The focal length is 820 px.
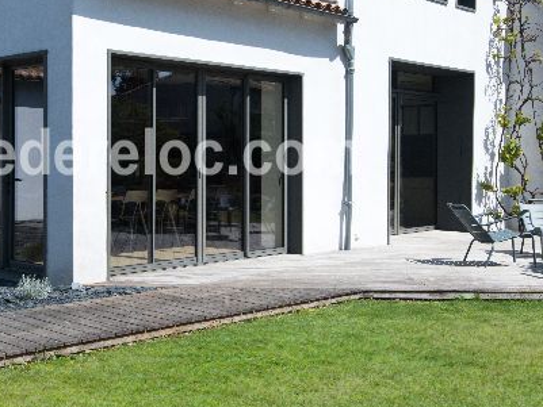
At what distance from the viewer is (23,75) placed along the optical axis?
381 inches

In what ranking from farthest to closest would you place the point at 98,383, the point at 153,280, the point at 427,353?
1. the point at 153,280
2. the point at 427,353
3. the point at 98,383

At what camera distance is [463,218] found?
1152cm

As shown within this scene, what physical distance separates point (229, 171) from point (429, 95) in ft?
21.2

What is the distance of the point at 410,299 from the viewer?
914 centimetres

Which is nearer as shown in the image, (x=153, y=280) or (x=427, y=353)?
(x=427, y=353)

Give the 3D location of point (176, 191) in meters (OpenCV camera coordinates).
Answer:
(-1.22, -0.16, 10.49)

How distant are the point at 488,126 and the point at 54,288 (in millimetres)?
10318

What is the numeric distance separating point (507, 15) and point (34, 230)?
11.3 m

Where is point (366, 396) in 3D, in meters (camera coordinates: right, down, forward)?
(0.59, 1.24, 5.48)

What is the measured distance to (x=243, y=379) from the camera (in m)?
5.82

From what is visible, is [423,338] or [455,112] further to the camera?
[455,112]

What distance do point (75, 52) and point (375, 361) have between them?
15.4ft

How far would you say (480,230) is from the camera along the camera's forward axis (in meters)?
11.4

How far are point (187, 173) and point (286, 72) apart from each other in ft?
7.65

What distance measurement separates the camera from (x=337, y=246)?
42.8 ft

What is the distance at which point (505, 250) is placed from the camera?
543 inches

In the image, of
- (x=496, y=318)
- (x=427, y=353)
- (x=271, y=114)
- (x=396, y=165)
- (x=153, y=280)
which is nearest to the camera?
(x=427, y=353)

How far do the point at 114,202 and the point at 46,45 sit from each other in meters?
2.01

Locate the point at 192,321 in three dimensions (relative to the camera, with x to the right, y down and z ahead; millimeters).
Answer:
(-715, 1059, 7441)

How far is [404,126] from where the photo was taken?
15.7 metres

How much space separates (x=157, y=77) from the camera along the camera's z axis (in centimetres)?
1005

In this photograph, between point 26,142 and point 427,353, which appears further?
point 26,142
